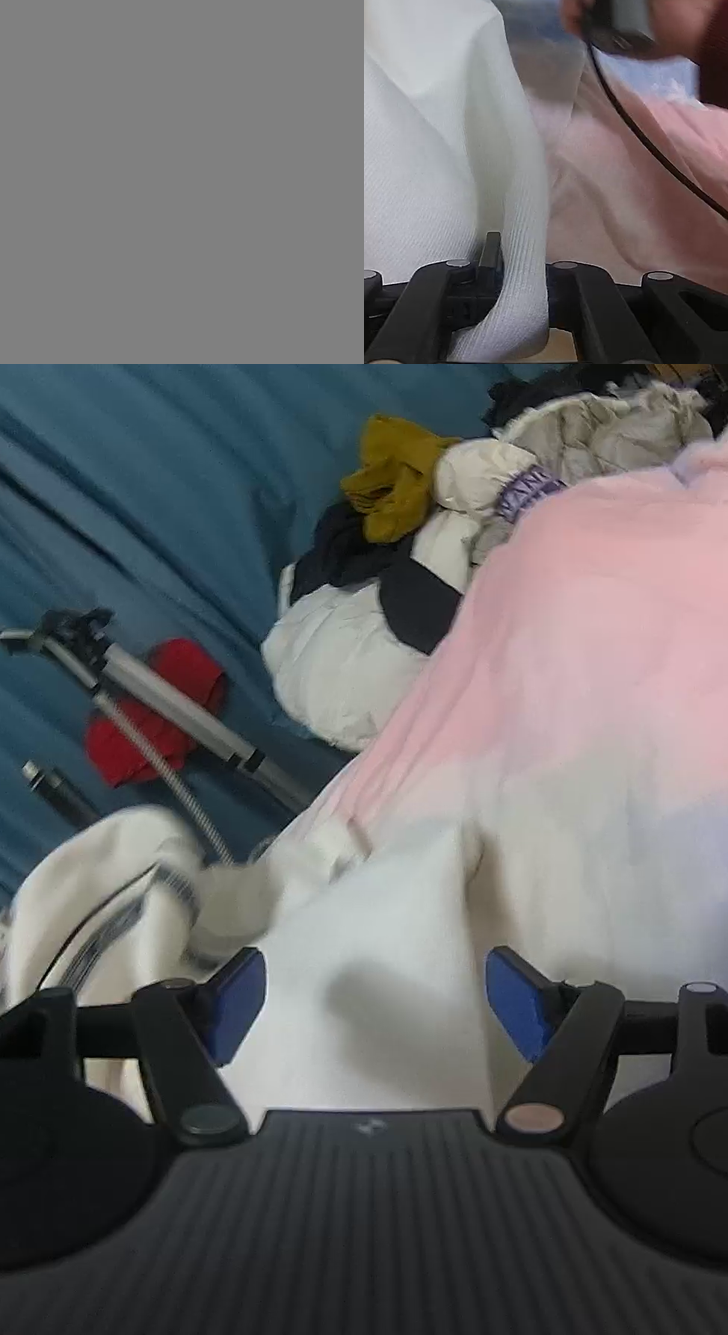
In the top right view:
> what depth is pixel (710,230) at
34cm
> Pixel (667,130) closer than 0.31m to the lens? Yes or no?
No
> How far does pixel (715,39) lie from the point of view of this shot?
24cm
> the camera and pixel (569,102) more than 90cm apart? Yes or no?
No
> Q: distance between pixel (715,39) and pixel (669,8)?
3cm
